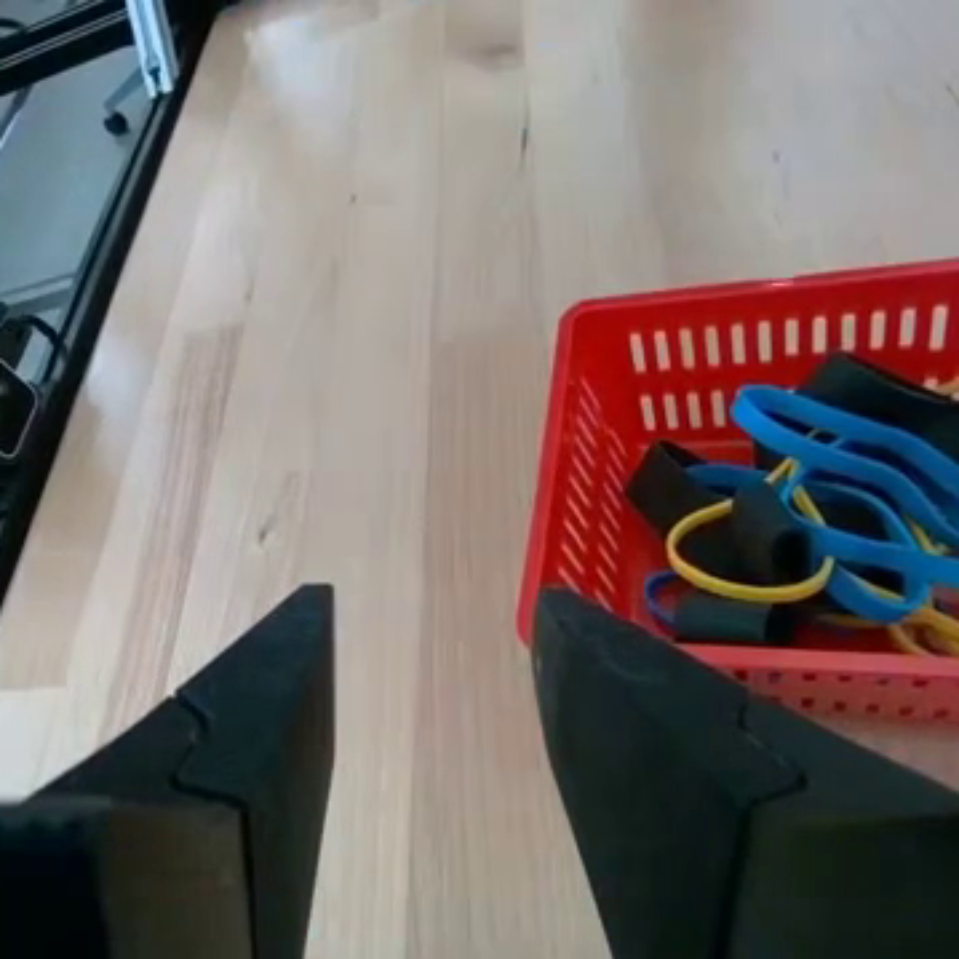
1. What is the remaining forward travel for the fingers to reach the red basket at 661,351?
16 centimeters.
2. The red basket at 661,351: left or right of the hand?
Right.
